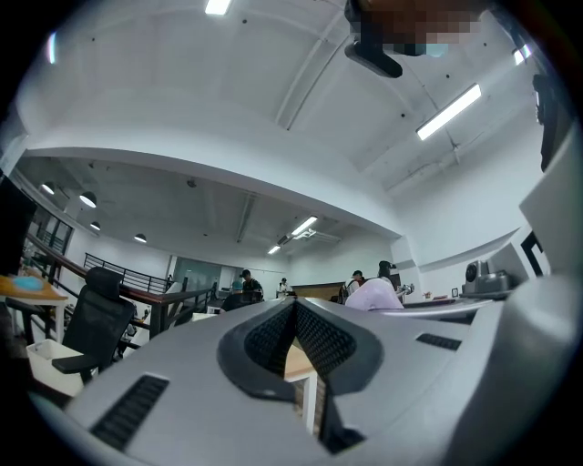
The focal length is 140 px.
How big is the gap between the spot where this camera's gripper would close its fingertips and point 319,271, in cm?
509.5

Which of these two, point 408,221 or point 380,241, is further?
point 380,241

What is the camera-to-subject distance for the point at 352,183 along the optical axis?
210.2 cm

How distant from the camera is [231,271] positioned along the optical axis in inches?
231.95

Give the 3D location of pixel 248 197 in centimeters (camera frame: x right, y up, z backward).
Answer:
(-117.9, 91.1, -345.9)

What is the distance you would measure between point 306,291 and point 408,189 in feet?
16.11

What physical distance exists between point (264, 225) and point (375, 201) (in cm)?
372.7

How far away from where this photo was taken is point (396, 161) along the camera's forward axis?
212.0 centimetres

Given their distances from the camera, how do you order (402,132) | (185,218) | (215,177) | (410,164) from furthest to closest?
(185,218)
(410,164)
(402,132)
(215,177)

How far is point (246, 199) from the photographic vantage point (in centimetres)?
355.7

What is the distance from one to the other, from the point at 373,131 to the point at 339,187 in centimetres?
125.4

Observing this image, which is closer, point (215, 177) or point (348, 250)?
point (215, 177)

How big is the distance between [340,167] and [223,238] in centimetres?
558.4

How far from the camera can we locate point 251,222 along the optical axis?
15.778 ft

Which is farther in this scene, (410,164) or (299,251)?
(299,251)

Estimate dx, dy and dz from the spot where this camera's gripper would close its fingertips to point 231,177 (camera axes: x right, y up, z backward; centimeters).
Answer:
(-60.5, 59.6, -111.4)

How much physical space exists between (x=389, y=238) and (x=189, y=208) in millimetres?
5937

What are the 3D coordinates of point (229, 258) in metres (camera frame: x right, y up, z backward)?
(-2.813, -1.164, -5.673)

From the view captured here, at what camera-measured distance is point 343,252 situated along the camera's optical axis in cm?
410.7

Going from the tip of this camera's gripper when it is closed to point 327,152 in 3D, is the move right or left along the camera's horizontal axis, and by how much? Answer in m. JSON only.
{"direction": "right", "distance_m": 0.571}

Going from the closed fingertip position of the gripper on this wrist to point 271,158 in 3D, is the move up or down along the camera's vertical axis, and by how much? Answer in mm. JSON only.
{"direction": "up", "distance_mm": 908}

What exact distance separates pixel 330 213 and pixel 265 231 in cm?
400.8

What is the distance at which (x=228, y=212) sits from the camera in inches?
170.48

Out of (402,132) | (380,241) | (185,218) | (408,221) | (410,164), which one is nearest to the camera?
(402,132)

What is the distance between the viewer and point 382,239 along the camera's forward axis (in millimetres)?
3070

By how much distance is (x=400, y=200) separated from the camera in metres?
2.65

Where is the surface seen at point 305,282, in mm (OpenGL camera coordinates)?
(516, -2081, -5494)
